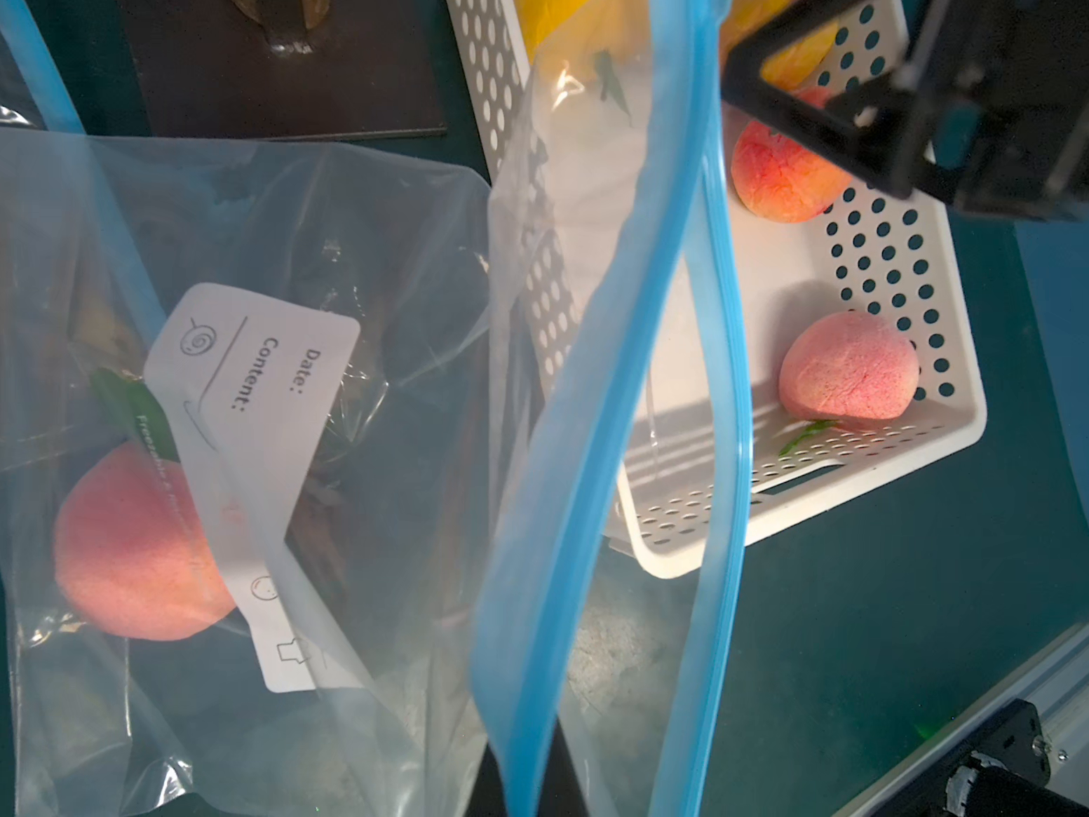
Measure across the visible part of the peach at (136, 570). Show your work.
True span: about 7.6 cm
Endpoints: (95, 464), (164, 640)
Apparent span = sqrt((164 - 95)^2 + (640 - 464)^2) = 189 px
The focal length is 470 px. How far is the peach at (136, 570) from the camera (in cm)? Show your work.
Distance = focal length * true span / apparent span = 470 * 7.6 / 189 = 18.9 cm
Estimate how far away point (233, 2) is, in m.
0.221
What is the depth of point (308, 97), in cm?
23.4
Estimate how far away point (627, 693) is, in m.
0.285
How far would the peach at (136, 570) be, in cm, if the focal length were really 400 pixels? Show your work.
Distance = focal length * true span / apparent span = 400 * 7.6 / 189 = 16.1 cm
